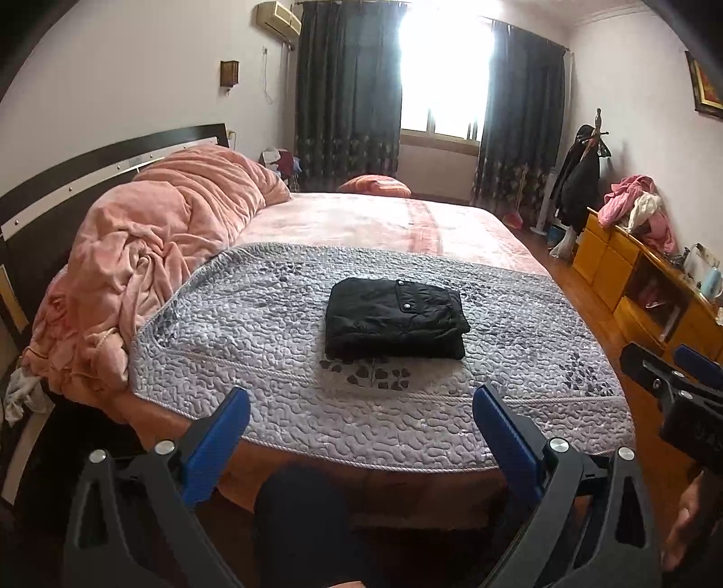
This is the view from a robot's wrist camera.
(1) Work out how far the point at [257, 425] is from the point at [330, 356]. Answer in inches.
Solution: 8.5 inches
(2) Work out how far the point at [352, 492] is from the point at [434, 310]. Answer in inches.
Solution: 17.0 inches
(3) Work out how far the point at [180, 365] is from the point at [493, 442]. Answer in inches.
Solution: 26.4 inches
(4) How far is the point at [330, 356] from me, looking through this camera, in inches?
Solution: 23.3 inches
(5) camera to the point at [180, 365] distance pls
Answer in inches.
Solution: 21.7 inches
